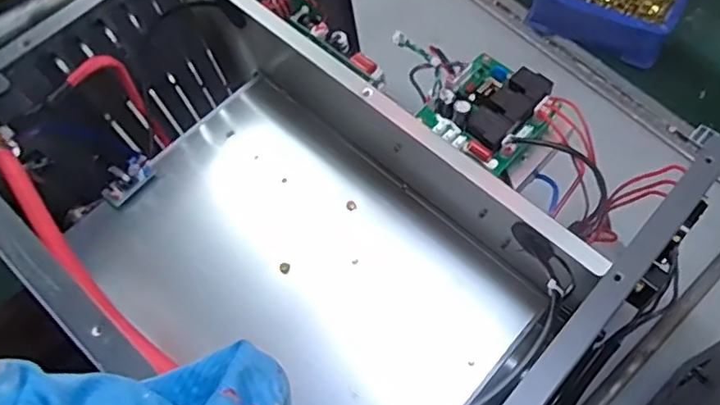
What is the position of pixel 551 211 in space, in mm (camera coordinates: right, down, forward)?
(176, 8, 516)

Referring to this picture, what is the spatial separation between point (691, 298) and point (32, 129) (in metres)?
0.740

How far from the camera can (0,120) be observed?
0.565m

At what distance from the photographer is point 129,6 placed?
610mm

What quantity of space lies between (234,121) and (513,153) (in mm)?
340

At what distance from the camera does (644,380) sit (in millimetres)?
647

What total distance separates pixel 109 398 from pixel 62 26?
1.203 ft

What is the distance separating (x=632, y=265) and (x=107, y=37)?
1.730ft

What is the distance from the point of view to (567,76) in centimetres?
83.4

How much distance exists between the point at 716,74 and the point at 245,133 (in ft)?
2.234

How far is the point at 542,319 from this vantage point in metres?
0.380

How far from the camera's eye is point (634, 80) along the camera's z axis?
0.833m

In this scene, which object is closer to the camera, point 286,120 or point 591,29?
point 286,120

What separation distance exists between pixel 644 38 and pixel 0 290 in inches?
35.16

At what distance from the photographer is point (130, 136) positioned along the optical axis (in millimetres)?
699

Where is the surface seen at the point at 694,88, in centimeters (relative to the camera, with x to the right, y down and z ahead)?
(49.3, -16.9, 80.9)

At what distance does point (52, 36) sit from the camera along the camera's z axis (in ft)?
1.847

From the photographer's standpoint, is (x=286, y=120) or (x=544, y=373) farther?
(x=286, y=120)

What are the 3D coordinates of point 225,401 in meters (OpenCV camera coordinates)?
(-0.069, 0.105, 0.321)

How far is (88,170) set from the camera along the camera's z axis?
0.681 m

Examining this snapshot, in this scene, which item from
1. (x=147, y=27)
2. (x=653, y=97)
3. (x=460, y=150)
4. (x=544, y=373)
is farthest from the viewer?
(x=653, y=97)

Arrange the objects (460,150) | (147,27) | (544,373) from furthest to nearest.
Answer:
(147,27)
(460,150)
(544,373)

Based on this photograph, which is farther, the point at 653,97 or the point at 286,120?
the point at 653,97
